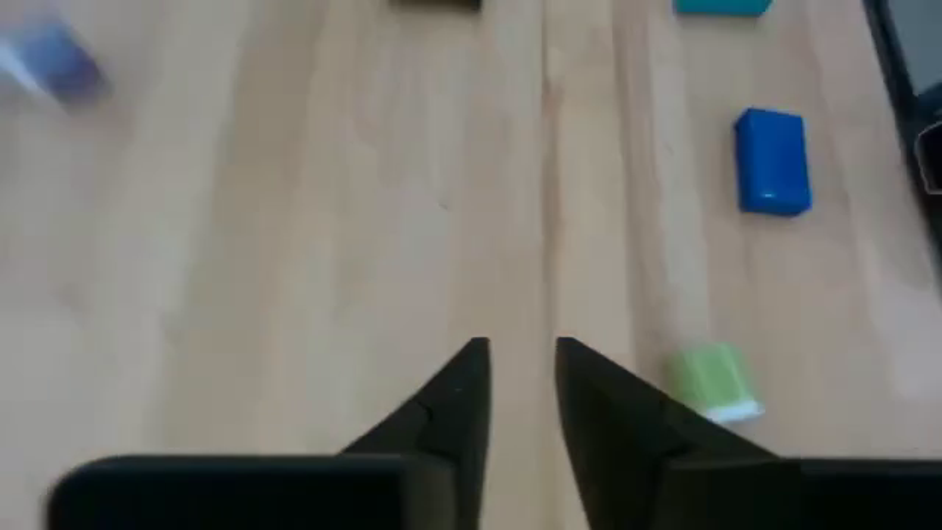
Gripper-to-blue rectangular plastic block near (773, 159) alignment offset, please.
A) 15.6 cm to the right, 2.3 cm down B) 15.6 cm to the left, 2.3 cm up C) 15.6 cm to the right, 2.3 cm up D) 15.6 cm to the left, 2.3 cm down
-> C)
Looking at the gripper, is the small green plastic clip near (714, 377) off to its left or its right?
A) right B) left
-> A)
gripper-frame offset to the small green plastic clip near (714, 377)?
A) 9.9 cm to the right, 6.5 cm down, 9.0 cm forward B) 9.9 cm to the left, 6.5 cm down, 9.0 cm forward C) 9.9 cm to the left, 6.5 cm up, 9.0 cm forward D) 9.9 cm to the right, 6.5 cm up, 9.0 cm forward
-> A)
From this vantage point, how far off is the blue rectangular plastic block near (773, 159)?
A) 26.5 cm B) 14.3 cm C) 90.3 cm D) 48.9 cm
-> A)
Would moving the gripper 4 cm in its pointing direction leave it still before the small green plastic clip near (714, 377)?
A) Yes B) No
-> A)
